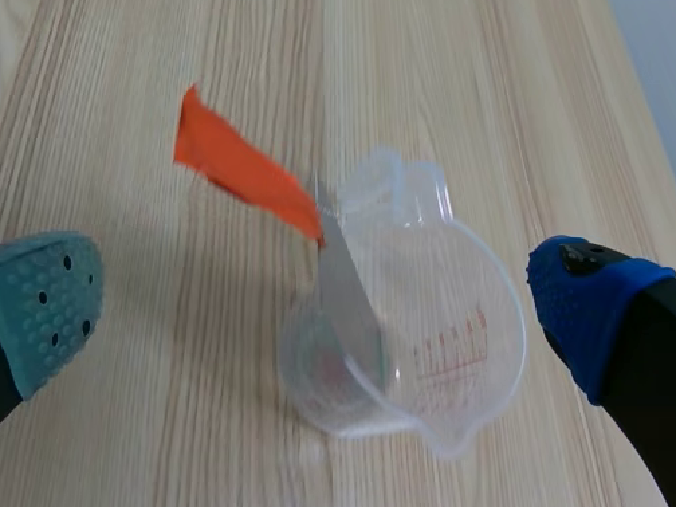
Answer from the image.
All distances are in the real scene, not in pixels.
**Question:** So how far is the spot at pixel (358, 81) from the spot at pixel (0, 313)? Tell me briefly.
**Answer:** About 12.3 in, straight-line.

**Question:** Is the spot at pixel (326, 26) farther from the camera than the orange tag at (244, 171)? (yes/no)
**Answer:** yes

**Question:** Which is nearer to the camera, would you say: the spot at pixel (0, 313) or the spot at pixel (358, 81)? Tell me briefly.
**Answer:** The spot at pixel (0, 313) is closer.

**Question:** Which one is less deep in the scene, the spot at pixel (152, 476) or the spot at pixel (627, 415)? Tell me briefly.
**Answer:** The spot at pixel (627, 415), it seems.

**Question:** For this image, is the spot at pixel (83, 6) less than 6 in away from the camera? (yes/no)
**Answer:** no

**Question:** Judge whether the spot at pixel (264, 313) lies more than 25 in away from the camera. (yes/no)
**Answer:** no

**Question:** Quick check: how far is the orange tag at (244, 171) from the spot at pixel (326, 26)? Tell me briefly.
**Answer:** approx 11.8 in

